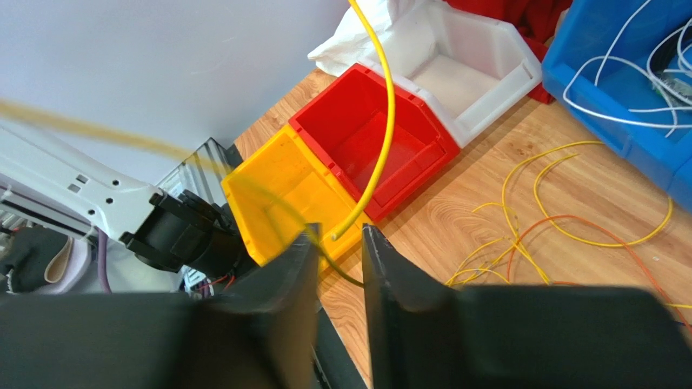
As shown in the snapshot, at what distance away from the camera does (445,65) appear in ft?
1.586

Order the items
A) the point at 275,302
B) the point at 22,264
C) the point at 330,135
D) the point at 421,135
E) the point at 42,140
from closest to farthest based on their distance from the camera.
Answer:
the point at 275,302 → the point at 42,140 → the point at 421,135 → the point at 330,135 → the point at 22,264

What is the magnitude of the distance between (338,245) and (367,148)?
160 millimetres

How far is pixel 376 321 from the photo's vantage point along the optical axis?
98 mm

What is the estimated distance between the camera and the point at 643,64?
1.097ft

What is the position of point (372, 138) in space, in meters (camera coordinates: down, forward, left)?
(-0.076, 0.481, -0.043)

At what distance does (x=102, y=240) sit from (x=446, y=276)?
662 mm

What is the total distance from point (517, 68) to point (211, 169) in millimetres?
518

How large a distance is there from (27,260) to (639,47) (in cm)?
104.3

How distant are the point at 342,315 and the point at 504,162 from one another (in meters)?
0.236

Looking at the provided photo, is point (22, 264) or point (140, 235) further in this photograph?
point (22, 264)

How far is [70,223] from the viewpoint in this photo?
2.146 ft

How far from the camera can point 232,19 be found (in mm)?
599

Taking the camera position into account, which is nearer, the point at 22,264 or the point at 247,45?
the point at 247,45

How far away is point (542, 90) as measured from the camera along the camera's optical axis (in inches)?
14.78

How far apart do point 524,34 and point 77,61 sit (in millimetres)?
646

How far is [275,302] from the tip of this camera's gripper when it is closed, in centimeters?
8.1

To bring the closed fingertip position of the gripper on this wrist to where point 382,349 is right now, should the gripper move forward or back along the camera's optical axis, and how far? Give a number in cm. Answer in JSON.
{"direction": "back", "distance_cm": 6.6}

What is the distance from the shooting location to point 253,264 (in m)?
0.455

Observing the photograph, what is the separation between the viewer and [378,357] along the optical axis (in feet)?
0.315

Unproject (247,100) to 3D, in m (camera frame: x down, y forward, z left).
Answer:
(-0.185, 0.691, 0.186)

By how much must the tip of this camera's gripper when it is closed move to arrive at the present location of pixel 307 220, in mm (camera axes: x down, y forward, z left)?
(19, 311, 44)

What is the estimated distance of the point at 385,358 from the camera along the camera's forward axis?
79 millimetres

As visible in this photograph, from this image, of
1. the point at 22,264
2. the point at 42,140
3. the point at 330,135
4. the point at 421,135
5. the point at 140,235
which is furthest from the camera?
the point at 22,264

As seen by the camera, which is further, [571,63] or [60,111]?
[60,111]

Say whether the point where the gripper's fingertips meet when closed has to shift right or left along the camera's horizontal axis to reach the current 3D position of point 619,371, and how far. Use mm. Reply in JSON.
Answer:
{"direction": "right", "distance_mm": 24}

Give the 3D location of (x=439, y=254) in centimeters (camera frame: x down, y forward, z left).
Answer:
(6.1, 35.2, -9.9)
